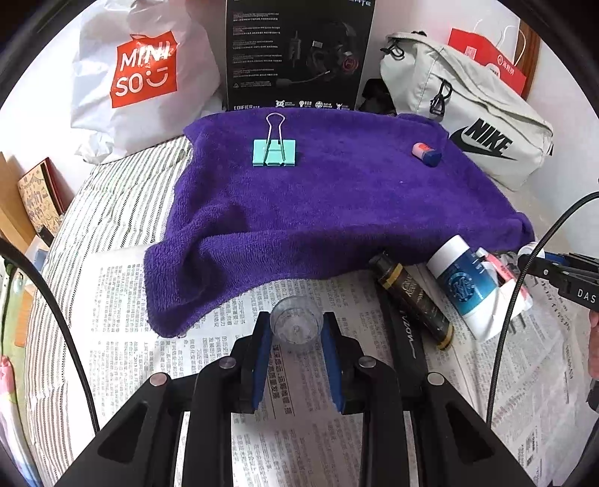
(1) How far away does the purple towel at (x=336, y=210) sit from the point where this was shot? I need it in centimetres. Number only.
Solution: 19.7
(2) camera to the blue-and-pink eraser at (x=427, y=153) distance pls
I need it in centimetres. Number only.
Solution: 24.3
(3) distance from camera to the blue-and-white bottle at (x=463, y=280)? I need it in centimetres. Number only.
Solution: 13.1
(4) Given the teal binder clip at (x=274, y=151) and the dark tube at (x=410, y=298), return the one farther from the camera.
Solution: teal binder clip
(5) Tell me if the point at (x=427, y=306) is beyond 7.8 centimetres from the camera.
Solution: yes
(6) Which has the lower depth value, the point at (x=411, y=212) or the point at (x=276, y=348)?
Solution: point at (x=276, y=348)
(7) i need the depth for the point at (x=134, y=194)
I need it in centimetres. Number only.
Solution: 19.8
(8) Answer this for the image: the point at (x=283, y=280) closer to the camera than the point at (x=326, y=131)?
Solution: yes
